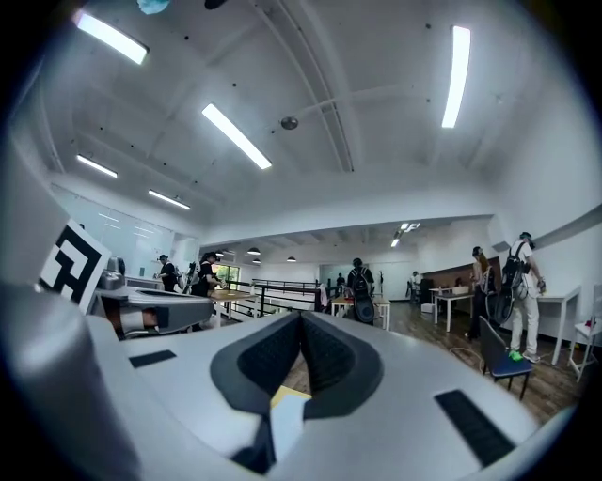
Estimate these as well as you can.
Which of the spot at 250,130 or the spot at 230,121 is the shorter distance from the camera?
the spot at 230,121
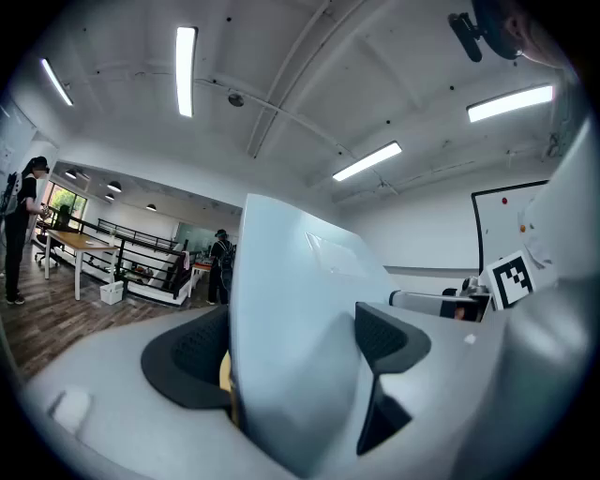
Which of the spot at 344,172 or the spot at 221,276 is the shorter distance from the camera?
the spot at 344,172
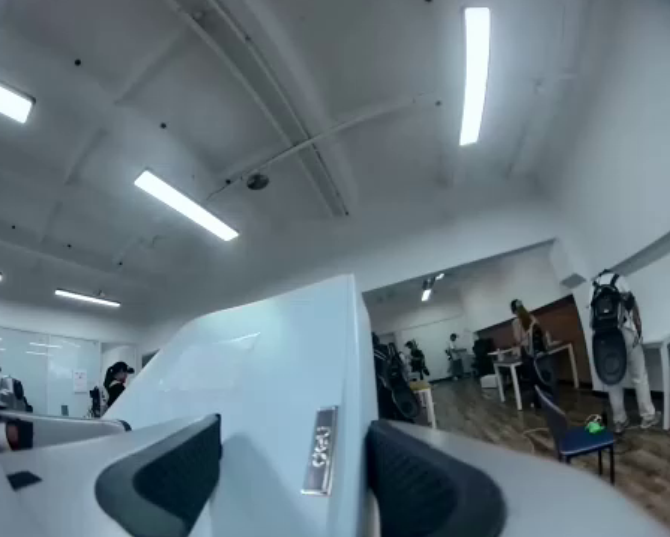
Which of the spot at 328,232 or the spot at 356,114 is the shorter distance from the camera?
the spot at 356,114
